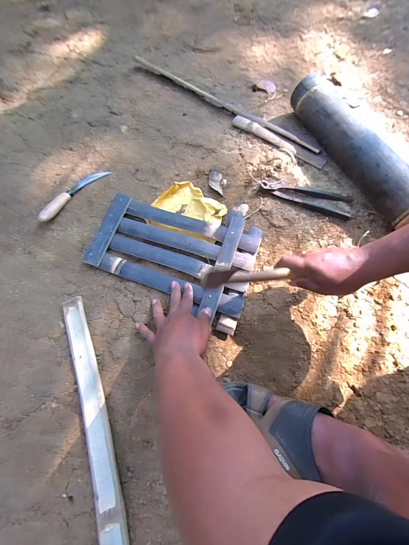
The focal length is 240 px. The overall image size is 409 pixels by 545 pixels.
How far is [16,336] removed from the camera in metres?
0.462

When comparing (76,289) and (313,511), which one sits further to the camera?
(76,289)

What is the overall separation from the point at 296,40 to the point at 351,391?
1133 millimetres

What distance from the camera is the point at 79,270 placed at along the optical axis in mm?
519

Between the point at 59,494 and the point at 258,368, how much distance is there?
36.8cm

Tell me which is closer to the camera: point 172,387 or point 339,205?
point 172,387

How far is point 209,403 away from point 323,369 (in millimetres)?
322

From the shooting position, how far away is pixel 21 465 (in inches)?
15.02

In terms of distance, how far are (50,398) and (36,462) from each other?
0.090 m

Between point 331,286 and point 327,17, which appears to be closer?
point 331,286

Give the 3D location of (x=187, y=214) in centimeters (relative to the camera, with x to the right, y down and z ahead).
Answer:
(-4.1, -13.8, 57.5)

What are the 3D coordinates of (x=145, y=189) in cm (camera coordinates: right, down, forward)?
(-14.5, -20.4, 59.7)

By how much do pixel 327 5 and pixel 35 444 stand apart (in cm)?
167.0

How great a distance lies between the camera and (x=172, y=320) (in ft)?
1.265

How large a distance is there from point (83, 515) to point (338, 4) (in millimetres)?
1742

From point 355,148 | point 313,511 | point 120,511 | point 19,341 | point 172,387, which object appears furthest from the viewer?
point 355,148

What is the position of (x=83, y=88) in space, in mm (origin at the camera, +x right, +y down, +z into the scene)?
(-394, -600, 786)

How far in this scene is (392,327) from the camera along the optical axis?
1.526ft

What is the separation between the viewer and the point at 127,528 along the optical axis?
350 millimetres

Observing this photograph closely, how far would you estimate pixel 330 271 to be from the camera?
1.221 ft

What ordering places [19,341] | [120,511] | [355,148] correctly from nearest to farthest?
[120,511], [19,341], [355,148]

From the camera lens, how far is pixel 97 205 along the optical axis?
0.575 metres

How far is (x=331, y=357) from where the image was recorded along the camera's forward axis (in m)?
0.450
